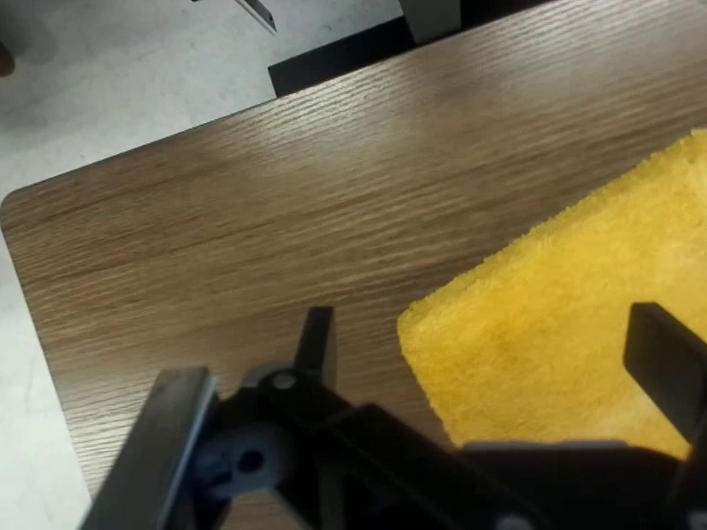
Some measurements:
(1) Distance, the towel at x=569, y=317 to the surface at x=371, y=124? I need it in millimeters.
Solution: 137
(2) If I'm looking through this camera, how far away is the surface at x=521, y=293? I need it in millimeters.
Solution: 255
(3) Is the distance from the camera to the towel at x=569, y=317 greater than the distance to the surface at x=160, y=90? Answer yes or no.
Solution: no
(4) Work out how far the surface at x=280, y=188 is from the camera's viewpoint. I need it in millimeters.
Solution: 290
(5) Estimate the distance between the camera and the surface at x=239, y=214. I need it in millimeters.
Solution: 298
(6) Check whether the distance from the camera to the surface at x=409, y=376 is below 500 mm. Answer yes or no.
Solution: yes
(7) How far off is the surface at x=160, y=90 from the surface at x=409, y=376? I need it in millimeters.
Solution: 943
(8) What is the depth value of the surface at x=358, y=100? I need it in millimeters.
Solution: 276
